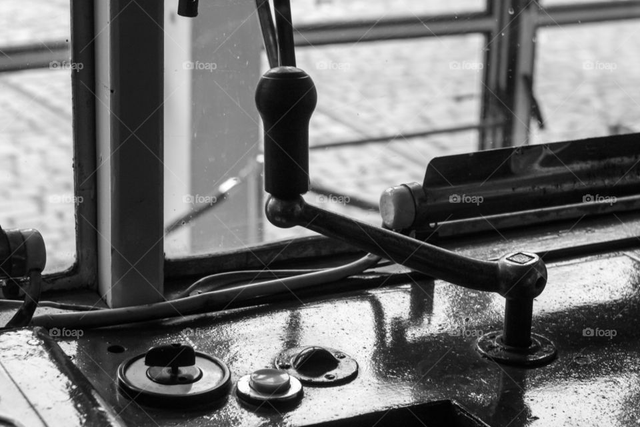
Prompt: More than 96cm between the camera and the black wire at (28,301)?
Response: Yep

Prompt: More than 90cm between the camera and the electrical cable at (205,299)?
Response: Yep

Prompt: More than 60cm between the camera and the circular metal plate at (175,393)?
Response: Yep

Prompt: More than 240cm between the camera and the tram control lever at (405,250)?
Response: Nope

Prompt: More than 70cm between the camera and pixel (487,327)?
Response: Yep

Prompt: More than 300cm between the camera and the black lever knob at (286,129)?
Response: Nope

